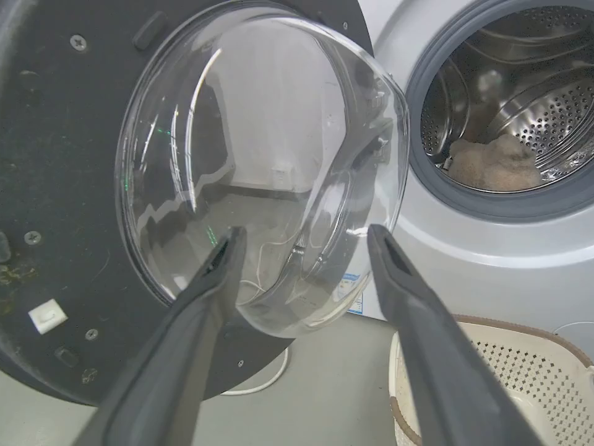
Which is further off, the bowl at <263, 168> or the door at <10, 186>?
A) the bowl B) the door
A
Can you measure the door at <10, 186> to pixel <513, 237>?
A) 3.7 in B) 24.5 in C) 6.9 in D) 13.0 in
B
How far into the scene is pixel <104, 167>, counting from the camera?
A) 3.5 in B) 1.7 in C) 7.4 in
C
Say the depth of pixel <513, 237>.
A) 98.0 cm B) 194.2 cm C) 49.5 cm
C
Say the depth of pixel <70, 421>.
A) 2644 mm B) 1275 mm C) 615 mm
C
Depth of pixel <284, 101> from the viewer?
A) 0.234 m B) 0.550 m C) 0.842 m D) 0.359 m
A
